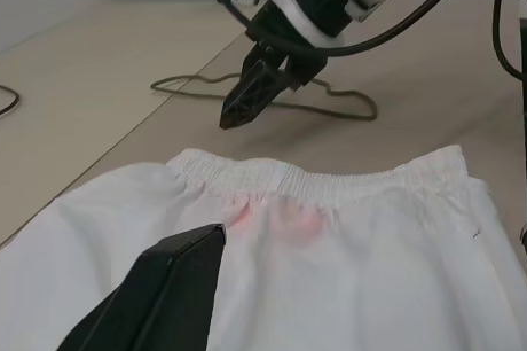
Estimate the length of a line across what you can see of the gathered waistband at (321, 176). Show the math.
Actual span ~ 21.2 cm
Edge pixels: (185, 178), (467, 174)
Apparent span = sqrt((467 - 185)**2 + (178 - 174)**2) = 282 px
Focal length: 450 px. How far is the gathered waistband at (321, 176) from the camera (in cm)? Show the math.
Depth = focal length * actual span / apparent span = 450 * 21.2 / 282 = 33.8 cm
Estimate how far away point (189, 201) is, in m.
0.34
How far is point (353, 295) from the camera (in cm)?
25.5
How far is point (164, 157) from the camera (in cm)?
41.2
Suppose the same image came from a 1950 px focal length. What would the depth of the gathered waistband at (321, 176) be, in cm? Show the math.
Depth = focal length * actual span / apparent span = 1950 * 21.2 / 282 = 146.6 cm
